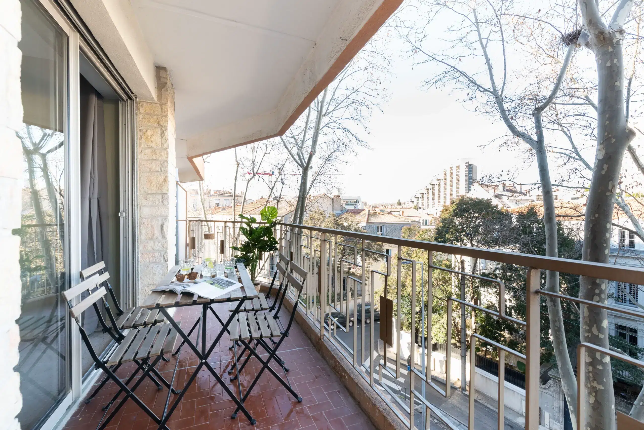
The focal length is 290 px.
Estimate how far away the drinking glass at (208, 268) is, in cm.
231.1
